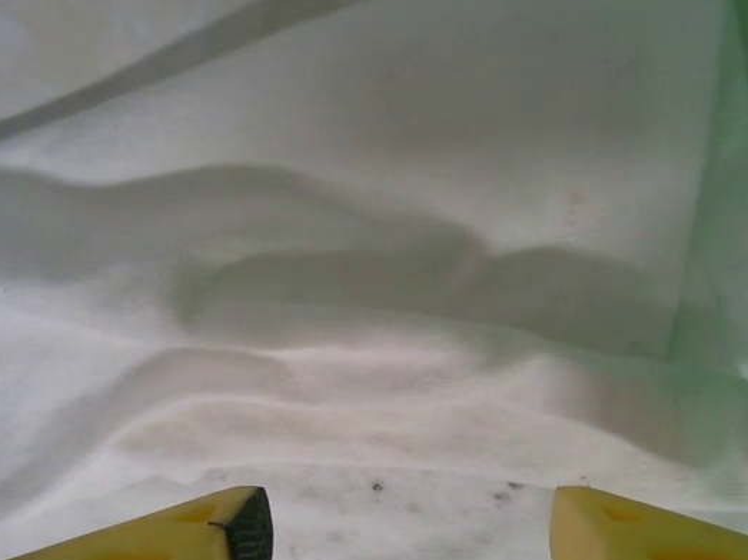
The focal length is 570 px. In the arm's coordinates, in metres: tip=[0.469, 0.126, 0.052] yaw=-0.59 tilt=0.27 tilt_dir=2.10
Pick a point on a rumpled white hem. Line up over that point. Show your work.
Rumpled white hem: pixel (421, 396)
Spot straight below the gripper: (448, 402)
Gap right in the image ≈ -0.006 m
Gap up in the image ≈ 0.001 m
Image right, in the arm's axes = (cos(yaw), sin(yaw)) = (cos(-0.59), sin(-0.59)) = (0.831, -0.556)
Image up, in the arm's axes = (-sin(yaw), cos(yaw)) = (0.556, 0.831)
Move = gap right · image right + gap up · image up = -0.006 · (0.831, -0.556) + 0.001 · (0.556, 0.831) = (-0.004, 0.004) m
Target = tip + move = (0.469, 0.126) + (-0.004, 0.004) = (0.465, 0.130) m
Length of the move = √((-0.004)² + 0.004²) = 0.006 m
Already lined up (within 0.02 m)? 0.006 < 0.02, so yes
